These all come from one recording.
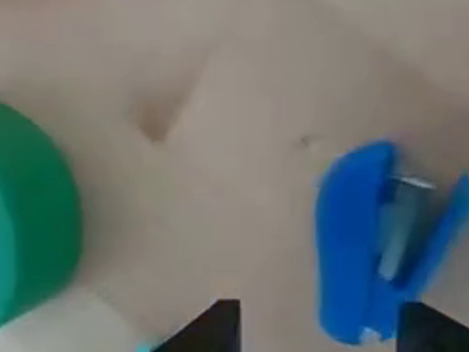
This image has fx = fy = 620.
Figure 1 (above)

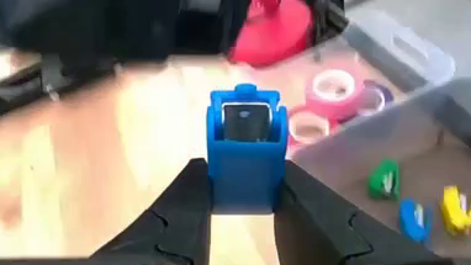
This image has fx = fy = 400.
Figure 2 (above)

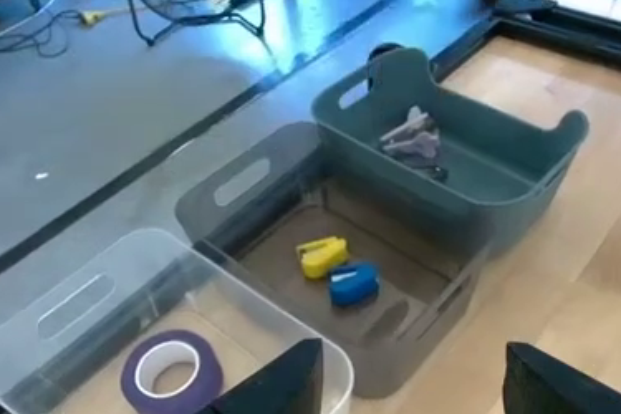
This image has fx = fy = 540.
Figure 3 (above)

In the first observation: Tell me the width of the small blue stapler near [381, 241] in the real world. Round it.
1 in
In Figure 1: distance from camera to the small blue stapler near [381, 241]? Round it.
5 in
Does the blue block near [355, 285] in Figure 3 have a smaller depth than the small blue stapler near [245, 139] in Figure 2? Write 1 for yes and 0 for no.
0
